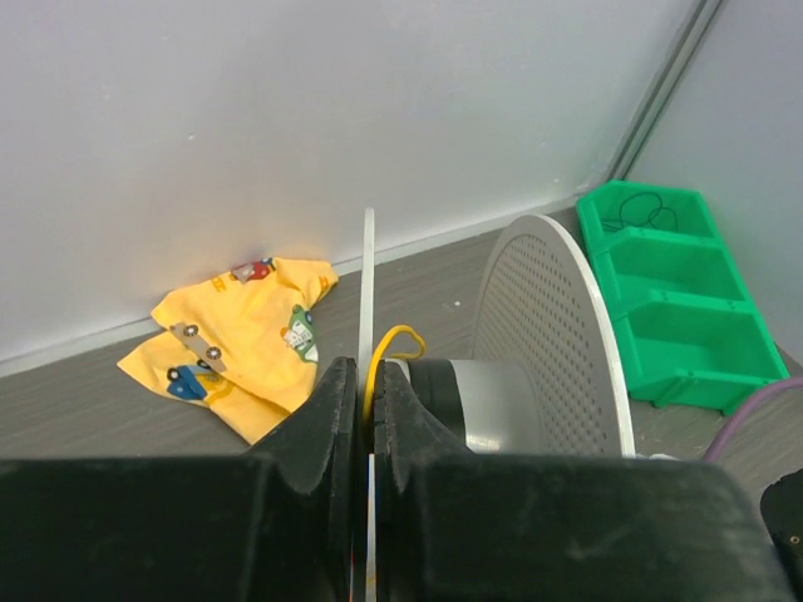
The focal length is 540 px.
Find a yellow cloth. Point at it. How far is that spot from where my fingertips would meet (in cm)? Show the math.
Where the fingertips would meet: at (362, 369), depth ~ 14.9 cm
Yellow cloth: at (247, 306), depth ~ 68.3 cm
Forward = object depth - fingertip depth = 68.3 - 14.9 = 53.4 cm
Right of the fingertips ~ -15.3 cm
Down from the fingertips ~ -1.5 cm
Total distance = sqrt(forward**2 + right**2 + down**2) = sqrt(53.4**2 + (-15.3)**2 + (-1.5)**2) = 55.6 cm
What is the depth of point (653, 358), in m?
0.721
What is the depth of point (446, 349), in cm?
69.8
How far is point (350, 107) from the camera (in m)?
0.615
